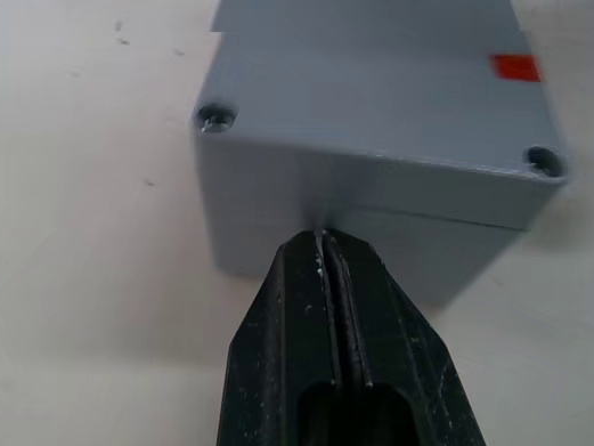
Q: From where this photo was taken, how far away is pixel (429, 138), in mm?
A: Around 81 millimetres.
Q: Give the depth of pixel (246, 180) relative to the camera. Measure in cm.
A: Around 8.6 centimetres.
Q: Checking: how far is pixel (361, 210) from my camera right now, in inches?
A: Around 3.5 inches.
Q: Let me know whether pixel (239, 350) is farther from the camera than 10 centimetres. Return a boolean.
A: False
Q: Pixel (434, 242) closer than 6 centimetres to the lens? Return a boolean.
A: False
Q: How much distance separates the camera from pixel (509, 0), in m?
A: Around 0.113 metres.
